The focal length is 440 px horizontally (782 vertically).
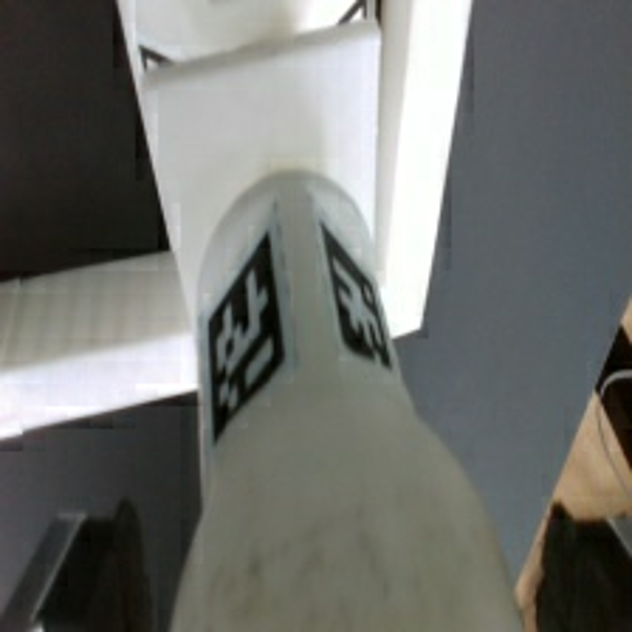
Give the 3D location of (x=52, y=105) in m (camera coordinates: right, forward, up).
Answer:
(-0.098, 0.163, 0.042)

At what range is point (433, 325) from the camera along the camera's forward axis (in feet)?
0.829

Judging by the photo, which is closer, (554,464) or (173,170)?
(173,170)

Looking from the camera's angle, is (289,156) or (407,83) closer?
(289,156)

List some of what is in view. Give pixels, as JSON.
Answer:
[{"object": "bulb", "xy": [297, 424]}]

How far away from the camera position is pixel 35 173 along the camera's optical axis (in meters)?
0.173

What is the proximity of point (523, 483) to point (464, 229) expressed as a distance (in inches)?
6.87

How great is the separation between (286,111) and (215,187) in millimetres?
21

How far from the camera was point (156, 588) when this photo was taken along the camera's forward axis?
304 mm

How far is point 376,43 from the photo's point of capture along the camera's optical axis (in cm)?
10.7

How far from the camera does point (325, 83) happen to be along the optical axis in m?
0.108

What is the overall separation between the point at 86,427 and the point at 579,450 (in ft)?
7.457

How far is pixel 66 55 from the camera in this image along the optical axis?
0.516ft

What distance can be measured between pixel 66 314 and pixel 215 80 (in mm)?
112

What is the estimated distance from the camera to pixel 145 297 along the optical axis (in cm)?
18.3

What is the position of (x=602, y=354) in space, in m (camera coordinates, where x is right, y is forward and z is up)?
(0.187, 0.297, -0.016)

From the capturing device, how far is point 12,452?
0.230m

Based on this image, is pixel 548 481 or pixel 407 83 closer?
pixel 407 83
